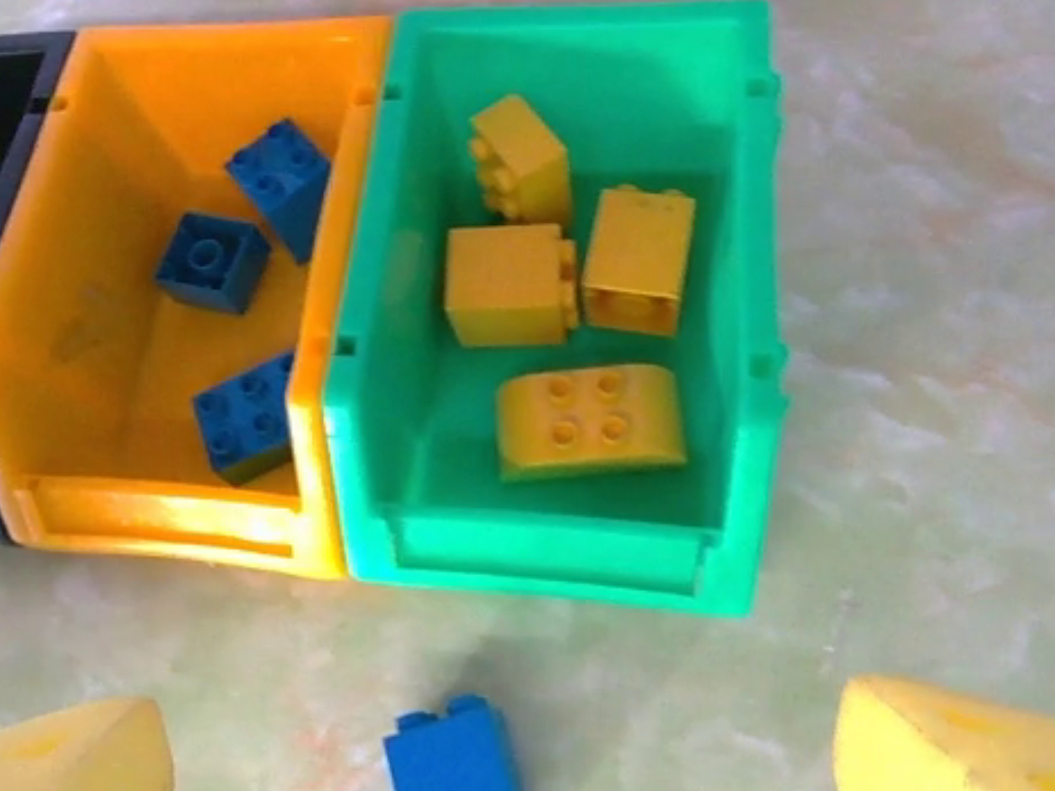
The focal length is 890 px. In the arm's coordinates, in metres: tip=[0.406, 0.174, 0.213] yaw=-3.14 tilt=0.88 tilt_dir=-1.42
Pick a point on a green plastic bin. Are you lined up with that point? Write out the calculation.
Green plastic bin: at (545, 548)
Spot straight below the gripper: (619, 768)
Error right in the image ≈ -0.014 m
Error up in the image ≈ 0.059 m
Image right, in the arm's axes = (cos(yaw), sin(yaw)) = (cos(-3.14), sin(-3.14)) = (-1.000, -0.002)
Image up, in the arm's axes = (-sin(yaw), cos(yaw)) = (0.002, -1.000)
Move = error right × image right + error up × image up = -0.014 × (-1.000, -0.002) + 0.059 × (0.002, -1.000) = (0.014, -0.059) m
Goal = tip + move = (0.406, 0.174) + (0.014, -0.059) = (0.420, 0.115) m
Distance to move = √(0.014² + (-0.059)²) = 0.061 m
Lined up (within 0.02 m)? 0.061 ≥ 0.02, so no
